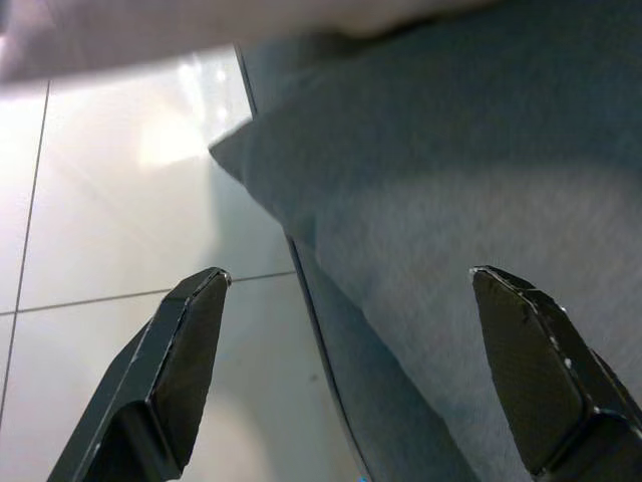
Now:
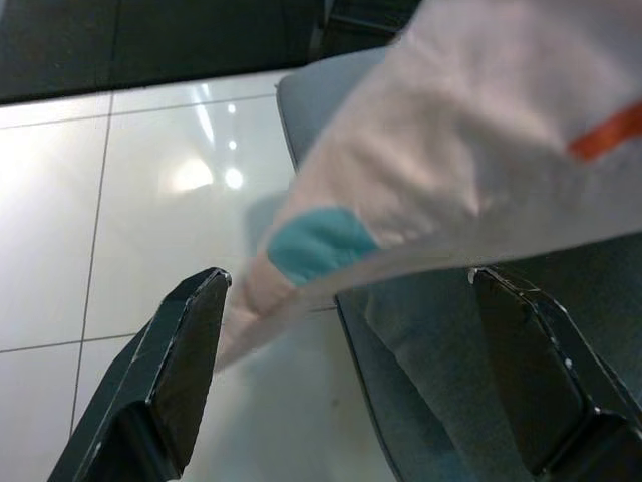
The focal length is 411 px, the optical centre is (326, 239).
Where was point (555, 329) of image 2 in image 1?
on the gripper
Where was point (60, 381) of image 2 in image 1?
out of view
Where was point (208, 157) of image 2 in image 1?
[195, 126]
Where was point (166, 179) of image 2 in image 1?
[148, 148]
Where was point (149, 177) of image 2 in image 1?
[128, 149]
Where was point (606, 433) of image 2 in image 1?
on the gripper
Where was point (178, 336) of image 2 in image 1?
on the gripper
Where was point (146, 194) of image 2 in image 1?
[124, 167]
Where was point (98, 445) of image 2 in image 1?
on the gripper
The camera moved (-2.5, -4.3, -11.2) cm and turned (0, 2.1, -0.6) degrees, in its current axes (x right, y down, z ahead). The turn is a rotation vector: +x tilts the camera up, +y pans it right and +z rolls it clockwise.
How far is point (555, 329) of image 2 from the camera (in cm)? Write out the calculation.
In image 1: it moves with the camera, so can't triangulate
Depth ≈ 7.9 cm
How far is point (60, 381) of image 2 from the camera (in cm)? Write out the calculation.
In image 1: out of view, so can't triangulate
Depth ≈ 70.9 cm
